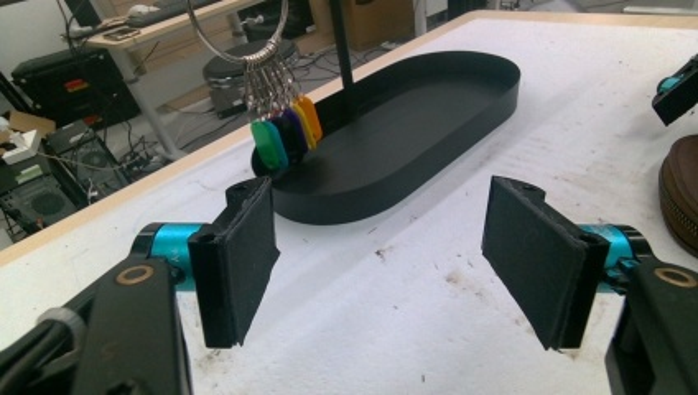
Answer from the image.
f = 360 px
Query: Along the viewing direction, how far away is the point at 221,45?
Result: 1.754 m
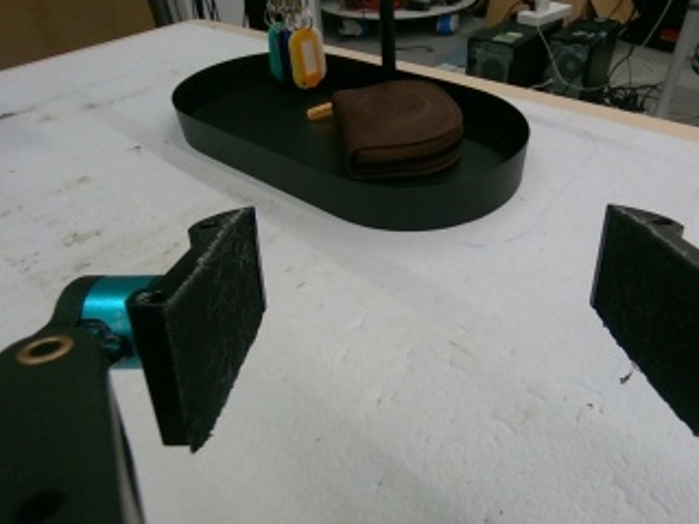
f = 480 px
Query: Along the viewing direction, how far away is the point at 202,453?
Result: 0.183 m
